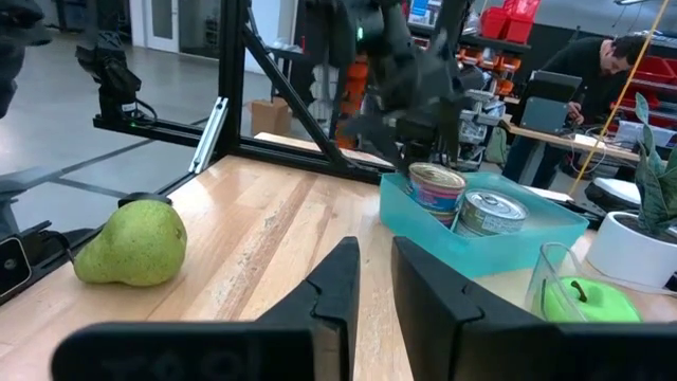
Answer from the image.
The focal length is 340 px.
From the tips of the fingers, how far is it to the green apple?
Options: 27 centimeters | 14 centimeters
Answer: 27 centimeters
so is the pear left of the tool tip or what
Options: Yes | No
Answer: Yes
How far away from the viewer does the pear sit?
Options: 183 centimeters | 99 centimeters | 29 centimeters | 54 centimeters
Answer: 29 centimeters
